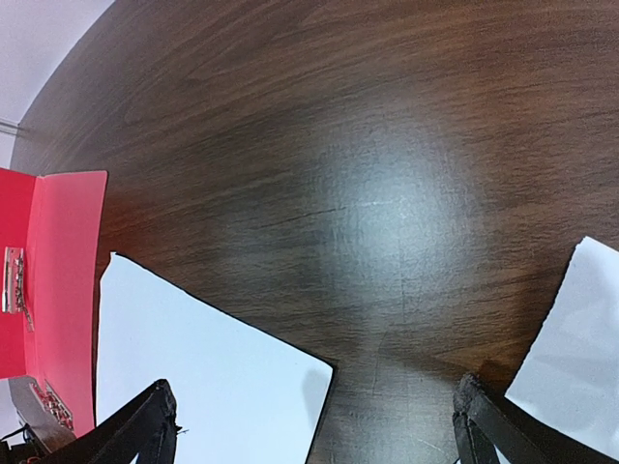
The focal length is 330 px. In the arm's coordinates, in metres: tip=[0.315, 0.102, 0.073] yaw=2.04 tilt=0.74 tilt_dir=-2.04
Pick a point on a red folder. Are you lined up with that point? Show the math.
Red folder: at (50, 213)
Going straight down, the gripper lands at: (366, 364)
Error right in the picture ≈ -0.399 m
Error up in the picture ≈ 0.117 m
Picture right, in the arm's axes = (cos(yaw), sin(yaw)) = (cos(2.04), sin(2.04)) = (-0.452, 0.892)
Picture up, in the arm's axes = (-sin(yaw), cos(yaw)) = (-0.892, -0.452)
Move = error right × picture right + error up × picture up = -0.399 × (-0.452, 0.892) + 0.117 × (-0.892, -0.452) = (0.076, -0.409) m
Target = tip + move = (0.315, 0.102) + (0.076, -0.409) = (0.391, -0.307) m
Distance to move = √(0.076² + (-0.409)²) = 0.416 m
Lined up (within 0.02 m)? 0.416 ≥ 0.02, so no
